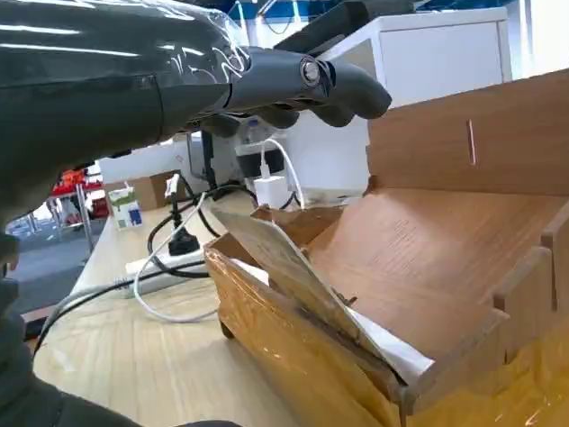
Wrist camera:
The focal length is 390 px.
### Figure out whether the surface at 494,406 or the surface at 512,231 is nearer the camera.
the surface at 494,406

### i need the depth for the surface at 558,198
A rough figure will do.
0.20 meters

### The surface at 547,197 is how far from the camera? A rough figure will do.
0.20 meters

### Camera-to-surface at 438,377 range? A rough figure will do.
0.10 meters

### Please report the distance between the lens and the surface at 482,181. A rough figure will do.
0.24 meters

